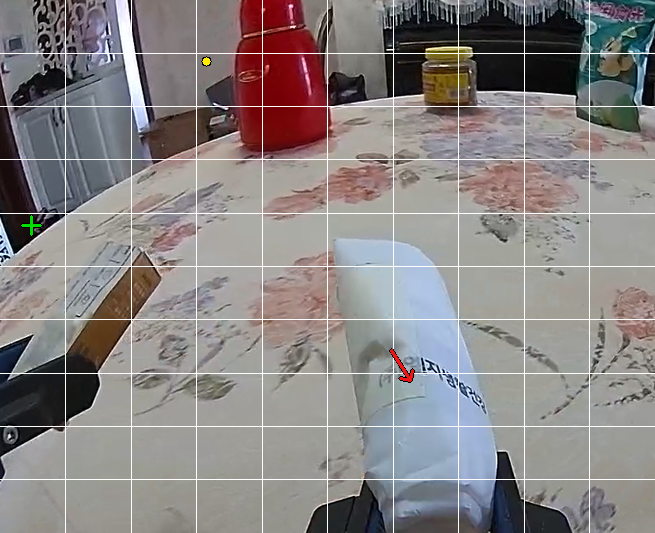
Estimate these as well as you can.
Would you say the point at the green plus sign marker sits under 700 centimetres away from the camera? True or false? True.
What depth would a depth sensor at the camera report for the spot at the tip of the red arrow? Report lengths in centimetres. 9.8
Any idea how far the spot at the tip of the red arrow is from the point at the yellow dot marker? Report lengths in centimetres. 432.9
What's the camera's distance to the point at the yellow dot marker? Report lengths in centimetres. 387.2
